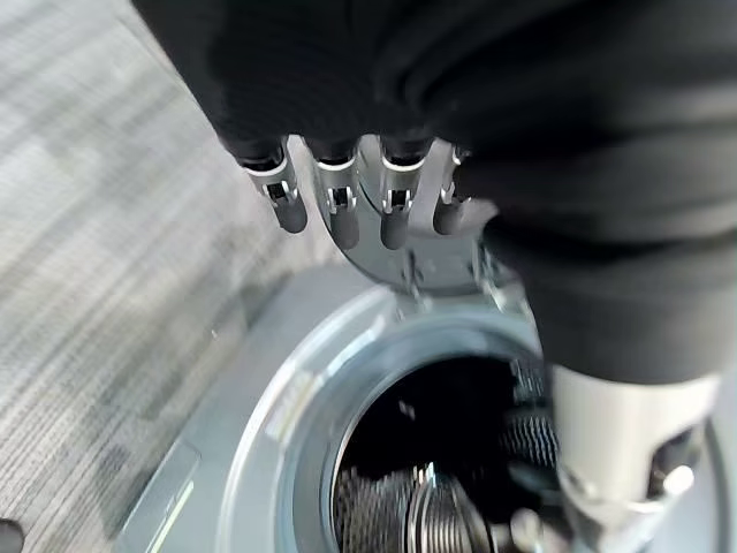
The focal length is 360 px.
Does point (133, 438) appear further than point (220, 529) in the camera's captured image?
Yes

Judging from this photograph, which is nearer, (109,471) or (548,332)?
(548,332)

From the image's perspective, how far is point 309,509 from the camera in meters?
0.375

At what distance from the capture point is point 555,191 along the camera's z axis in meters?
0.054

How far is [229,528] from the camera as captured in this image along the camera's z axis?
14.54 inches

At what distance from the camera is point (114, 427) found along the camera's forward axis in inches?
18.61

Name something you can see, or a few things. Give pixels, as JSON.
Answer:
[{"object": "open drum", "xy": [449, 485]}]

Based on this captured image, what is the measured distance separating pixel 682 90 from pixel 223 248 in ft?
2.009

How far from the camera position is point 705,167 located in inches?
1.73

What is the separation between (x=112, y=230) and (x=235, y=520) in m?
0.395

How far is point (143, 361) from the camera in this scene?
1.636 feet

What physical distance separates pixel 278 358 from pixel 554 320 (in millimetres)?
459

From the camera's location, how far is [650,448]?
0.233 ft

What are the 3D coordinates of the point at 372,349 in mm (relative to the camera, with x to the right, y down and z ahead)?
(-5, 65, 444)

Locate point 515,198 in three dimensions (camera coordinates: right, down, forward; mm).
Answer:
(24, -17, 62)

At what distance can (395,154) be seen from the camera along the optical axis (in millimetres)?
129

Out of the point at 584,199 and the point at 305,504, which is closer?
the point at 584,199

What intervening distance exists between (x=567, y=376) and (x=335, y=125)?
72mm
